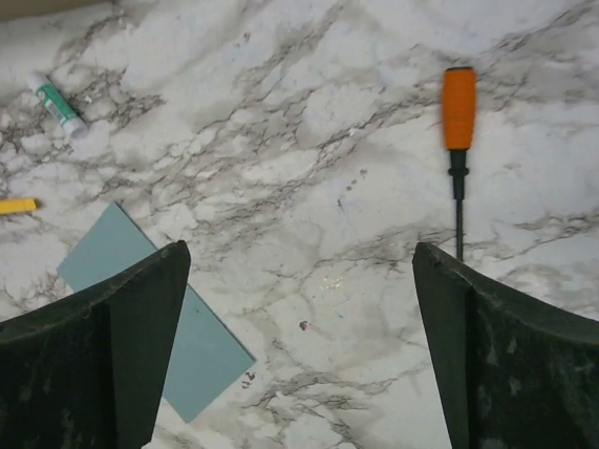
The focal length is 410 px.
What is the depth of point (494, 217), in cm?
34.6
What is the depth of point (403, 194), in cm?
36.2
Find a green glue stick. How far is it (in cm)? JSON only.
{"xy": [39, 84], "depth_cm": 42.9}
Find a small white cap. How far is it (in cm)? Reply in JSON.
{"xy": [75, 128], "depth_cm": 41.6}
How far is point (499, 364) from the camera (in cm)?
8.1
